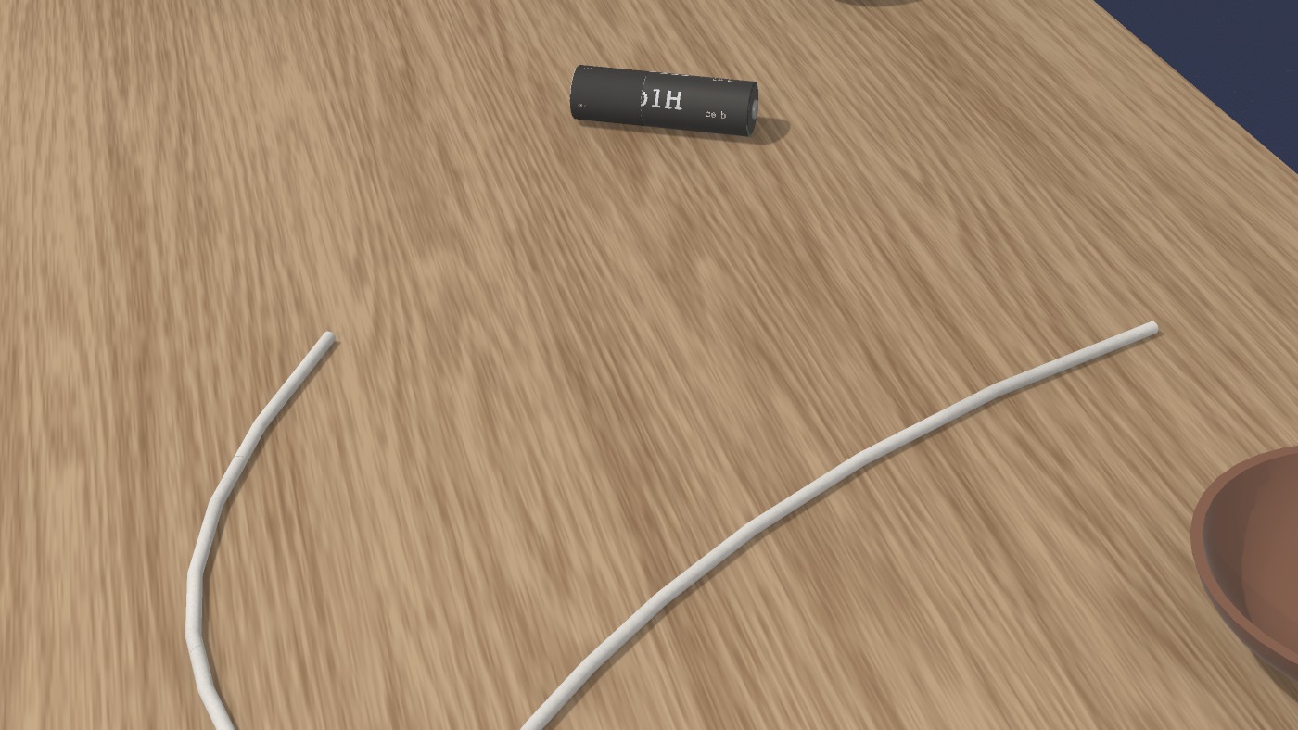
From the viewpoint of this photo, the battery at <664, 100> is 0.667 meters away.
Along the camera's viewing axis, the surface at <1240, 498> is 0.470 meters out.
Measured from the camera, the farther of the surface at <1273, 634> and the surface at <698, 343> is the surface at <698, 343>.
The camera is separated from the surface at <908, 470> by 0.511 meters.
